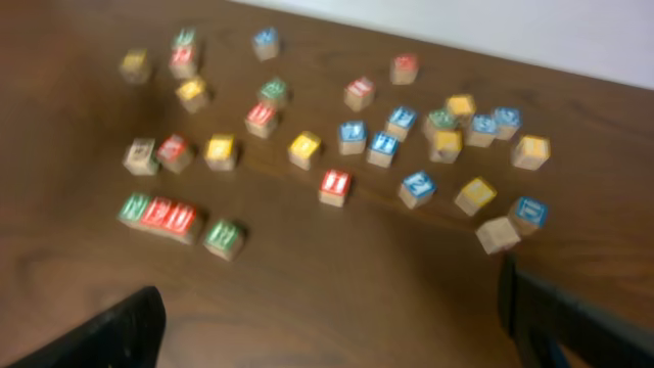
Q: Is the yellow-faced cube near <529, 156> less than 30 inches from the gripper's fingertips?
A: yes
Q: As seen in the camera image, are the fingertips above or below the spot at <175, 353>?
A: above
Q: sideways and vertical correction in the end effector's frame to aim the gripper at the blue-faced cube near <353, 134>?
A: right by 3.8 centimeters; down by 5.8 centimeters
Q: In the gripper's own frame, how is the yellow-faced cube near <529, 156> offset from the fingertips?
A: right by 27.1 centimeters; down by 8.0 centimeters; forward by 34.1 centimeters
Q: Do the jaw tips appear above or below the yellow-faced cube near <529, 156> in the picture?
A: below
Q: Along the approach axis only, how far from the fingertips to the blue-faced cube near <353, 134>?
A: about 36.7 centimeters
